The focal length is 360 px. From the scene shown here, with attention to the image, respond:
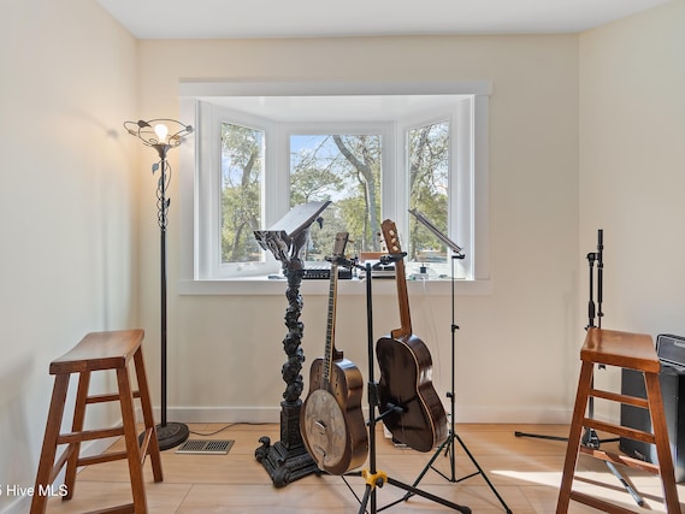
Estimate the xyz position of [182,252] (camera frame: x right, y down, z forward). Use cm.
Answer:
(-102, -3, 229)

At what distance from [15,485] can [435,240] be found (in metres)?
2.48

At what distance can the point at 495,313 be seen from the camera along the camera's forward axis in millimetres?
2264

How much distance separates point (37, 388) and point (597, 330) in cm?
255

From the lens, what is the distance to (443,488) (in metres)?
1.67

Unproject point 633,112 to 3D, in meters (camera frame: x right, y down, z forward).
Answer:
(1.67, -0.83, 2.06)

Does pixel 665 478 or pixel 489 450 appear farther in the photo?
pixel 489 450

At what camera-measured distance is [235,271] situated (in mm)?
2548

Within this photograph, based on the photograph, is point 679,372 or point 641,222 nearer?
point 679,372

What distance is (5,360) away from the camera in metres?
1.41

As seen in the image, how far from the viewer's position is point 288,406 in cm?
185

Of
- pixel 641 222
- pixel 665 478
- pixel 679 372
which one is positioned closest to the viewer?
pixel 665 478

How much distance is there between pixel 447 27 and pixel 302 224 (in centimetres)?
153

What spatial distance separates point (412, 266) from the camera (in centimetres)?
255

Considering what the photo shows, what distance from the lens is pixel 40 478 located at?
1.28 m

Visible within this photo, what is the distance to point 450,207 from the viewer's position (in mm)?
2450

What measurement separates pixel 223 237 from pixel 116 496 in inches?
59.8

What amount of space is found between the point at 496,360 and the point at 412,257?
862 mm

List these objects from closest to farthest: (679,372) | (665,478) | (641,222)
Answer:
1. (665,478)
2. (679,372)
3. (641,222)

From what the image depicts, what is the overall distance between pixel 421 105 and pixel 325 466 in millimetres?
2202

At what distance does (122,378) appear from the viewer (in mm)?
1389

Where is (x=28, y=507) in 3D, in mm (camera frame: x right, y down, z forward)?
(-1325, 1057, 1519)

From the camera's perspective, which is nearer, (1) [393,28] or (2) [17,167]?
(2) [17,167]
